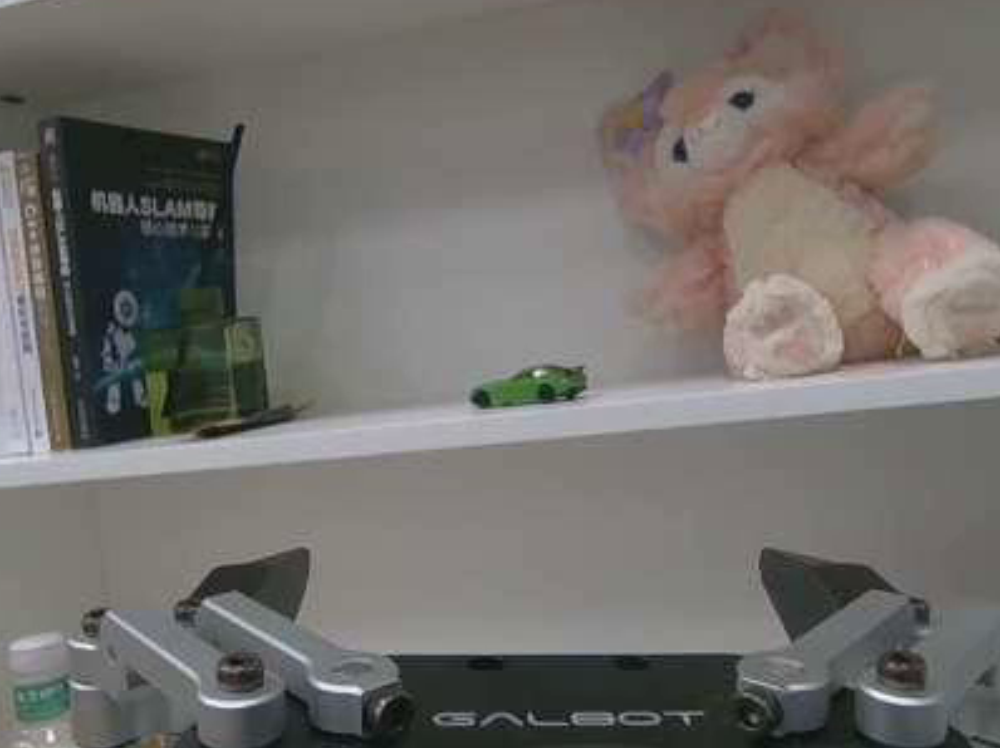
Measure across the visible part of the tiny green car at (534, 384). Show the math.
Physical size ≈ 7.8 cm
Edge pixels: (472, 390), (585, 380)
Size in pixels = √((585 - 472)² + (390 - 380)²) = 113 px
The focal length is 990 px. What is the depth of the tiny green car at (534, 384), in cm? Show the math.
Distance from the camera = focal length · physical size / size in pixels = 990 · 7.8 / 113 = 68.3 cm
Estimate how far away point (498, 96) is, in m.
0.850
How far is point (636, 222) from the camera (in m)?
0.784
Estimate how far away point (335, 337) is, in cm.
90.3
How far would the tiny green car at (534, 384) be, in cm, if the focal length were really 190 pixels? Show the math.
Distance from the camera = focal length · physical size / size in pixels = 190 · 7.8 / 113 = 13.1 cm
